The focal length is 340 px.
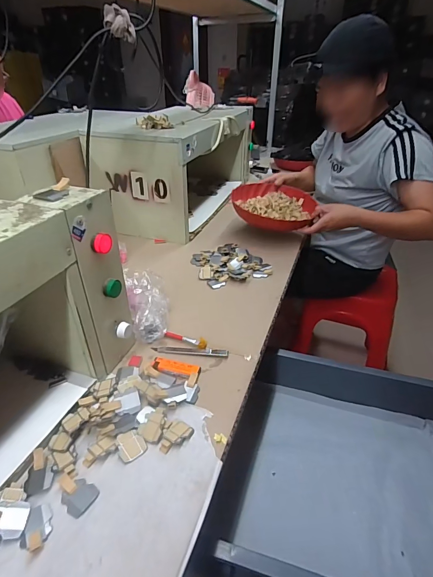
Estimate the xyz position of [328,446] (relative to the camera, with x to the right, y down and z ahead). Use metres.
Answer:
(0.233, 0.328, 0.711)

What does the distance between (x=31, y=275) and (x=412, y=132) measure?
914mm

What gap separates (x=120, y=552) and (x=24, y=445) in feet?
0.596

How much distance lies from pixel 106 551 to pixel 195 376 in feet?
0.803

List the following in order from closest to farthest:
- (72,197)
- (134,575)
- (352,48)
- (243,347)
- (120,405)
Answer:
(134,575), (72,197), (120,405), (243,347), (352,48)

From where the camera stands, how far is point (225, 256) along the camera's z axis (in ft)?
2.814

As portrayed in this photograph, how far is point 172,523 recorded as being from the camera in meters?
0.381

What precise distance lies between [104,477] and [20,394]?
0.741ft

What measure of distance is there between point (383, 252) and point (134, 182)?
2.580ft

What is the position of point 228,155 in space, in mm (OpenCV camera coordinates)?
(46, -517, 1334)

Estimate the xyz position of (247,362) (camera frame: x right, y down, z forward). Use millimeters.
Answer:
(52, 125, 582)

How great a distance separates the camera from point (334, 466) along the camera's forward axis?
0.679m

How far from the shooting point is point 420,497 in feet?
2.088

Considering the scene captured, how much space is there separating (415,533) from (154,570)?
19.33 inches

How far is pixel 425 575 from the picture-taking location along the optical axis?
0.536 metres

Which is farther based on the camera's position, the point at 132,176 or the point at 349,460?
the point at 132,176

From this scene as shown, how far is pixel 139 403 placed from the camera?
1.640 ft

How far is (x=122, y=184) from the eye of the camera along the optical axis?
928mm

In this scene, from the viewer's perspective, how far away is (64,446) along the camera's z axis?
447mm

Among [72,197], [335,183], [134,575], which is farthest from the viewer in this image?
[335,183]

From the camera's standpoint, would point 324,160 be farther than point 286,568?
Yes

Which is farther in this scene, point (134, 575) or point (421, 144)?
point (421, 144)

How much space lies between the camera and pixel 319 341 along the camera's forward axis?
168.7 cm
